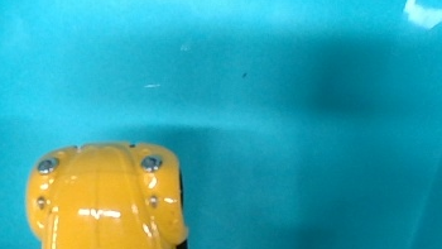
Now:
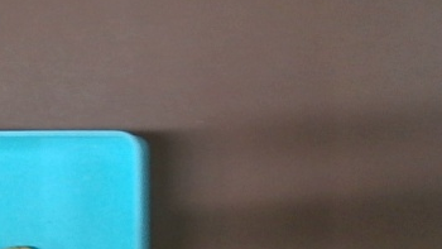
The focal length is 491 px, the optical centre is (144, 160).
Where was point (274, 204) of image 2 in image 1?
out of view
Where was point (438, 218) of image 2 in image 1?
out of view
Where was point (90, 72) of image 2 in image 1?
out of view
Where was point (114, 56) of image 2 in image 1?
out of view
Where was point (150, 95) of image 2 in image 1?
out of view
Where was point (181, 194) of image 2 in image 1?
out of view
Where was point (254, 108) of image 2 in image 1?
out of view
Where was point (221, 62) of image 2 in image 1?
out of view
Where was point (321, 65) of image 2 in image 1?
out of view
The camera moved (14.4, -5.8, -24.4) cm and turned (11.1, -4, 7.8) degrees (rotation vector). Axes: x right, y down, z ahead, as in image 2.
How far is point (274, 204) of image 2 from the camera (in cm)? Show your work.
Match in image 1: out of view, so can't triangulate
Depth by eye ≈ 42.3 cm
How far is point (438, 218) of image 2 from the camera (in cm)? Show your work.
Match in image 1: out of view, so can't triangulate
Depth by eye ≈ 40.4 cm
